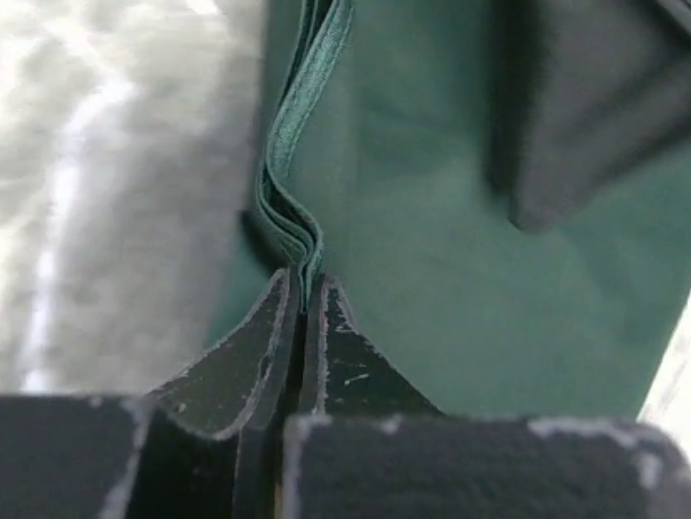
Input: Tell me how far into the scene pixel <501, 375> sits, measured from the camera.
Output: 24.6 cm
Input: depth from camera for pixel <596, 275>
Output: 26.3 cm
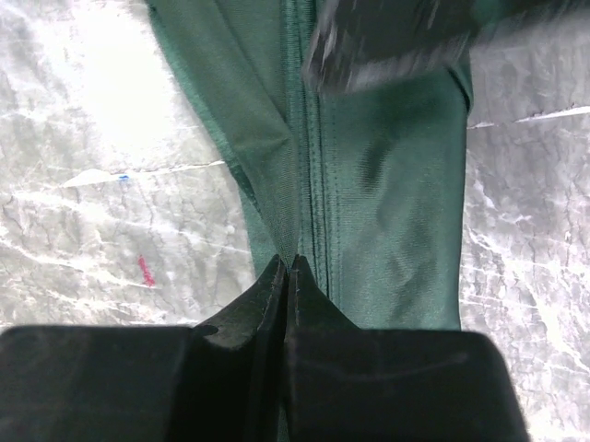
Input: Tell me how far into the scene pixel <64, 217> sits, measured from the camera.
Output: 16.7 cm
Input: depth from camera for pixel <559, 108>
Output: 19.2 cm
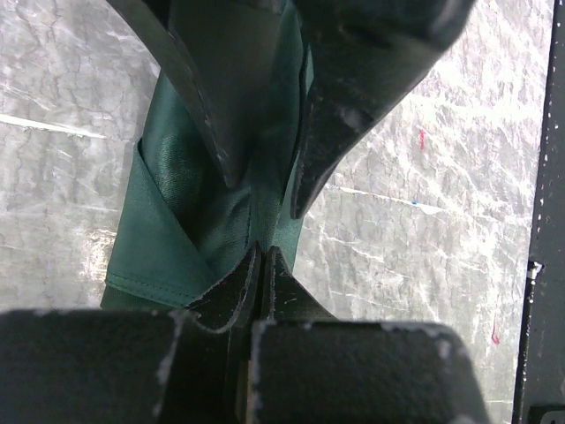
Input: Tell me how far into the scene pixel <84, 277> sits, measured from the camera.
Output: 17.0 cm
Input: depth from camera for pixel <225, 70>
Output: 10.8 cm
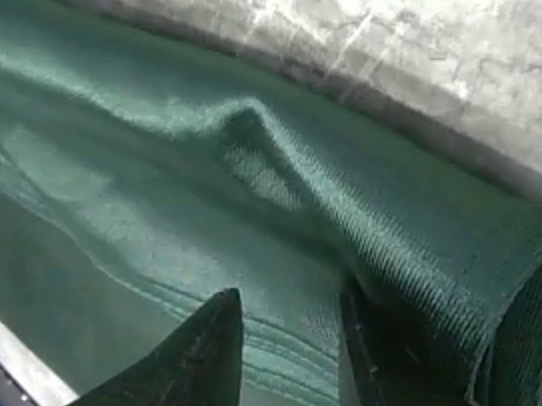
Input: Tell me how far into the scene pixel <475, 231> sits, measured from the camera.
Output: 10.4 cm
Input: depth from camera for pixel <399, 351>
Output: 11.0 cm
